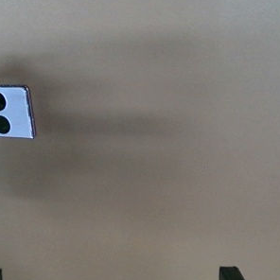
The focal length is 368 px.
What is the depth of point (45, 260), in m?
0.69
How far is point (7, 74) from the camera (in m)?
0.57
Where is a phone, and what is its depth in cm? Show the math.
Pixel: (9, 112)
Opposite edges: (6, 85), (13, 137)
Apparent size = √((13 - 6)² + (137 - 85)²) = 52 px
Physical size ≈ 8.4 cm
Distance from the camera = focal length · physical size / apparent size = 368 · 8.4 / 52 = 59.4 cm
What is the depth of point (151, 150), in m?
0.56
